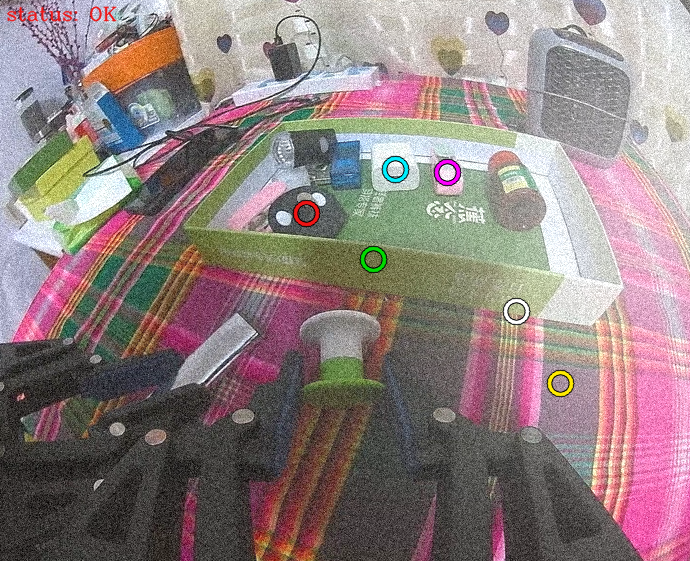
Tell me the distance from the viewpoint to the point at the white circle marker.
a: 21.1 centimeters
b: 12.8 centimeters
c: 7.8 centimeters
b
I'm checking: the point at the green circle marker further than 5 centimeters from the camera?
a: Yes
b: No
a
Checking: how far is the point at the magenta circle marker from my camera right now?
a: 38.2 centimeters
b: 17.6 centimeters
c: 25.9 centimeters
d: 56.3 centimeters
b
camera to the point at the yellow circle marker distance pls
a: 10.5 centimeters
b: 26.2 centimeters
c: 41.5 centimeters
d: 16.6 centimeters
a
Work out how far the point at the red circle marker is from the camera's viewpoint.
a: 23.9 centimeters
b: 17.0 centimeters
b
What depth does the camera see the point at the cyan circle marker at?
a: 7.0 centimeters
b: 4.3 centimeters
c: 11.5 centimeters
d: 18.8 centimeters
d
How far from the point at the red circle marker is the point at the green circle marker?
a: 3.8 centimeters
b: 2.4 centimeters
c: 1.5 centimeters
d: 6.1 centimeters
d
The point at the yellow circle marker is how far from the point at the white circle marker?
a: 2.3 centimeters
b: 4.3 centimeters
b
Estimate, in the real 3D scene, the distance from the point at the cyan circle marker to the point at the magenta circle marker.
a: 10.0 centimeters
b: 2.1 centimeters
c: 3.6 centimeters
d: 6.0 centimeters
c
